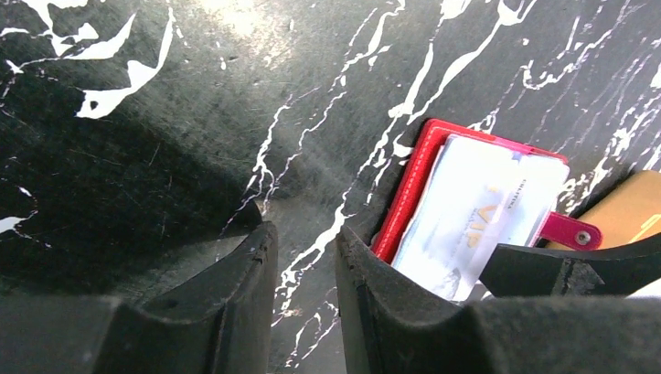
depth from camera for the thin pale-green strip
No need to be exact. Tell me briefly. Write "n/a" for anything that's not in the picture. n/a
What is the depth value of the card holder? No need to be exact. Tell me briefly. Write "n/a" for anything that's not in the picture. That's 19 cm.
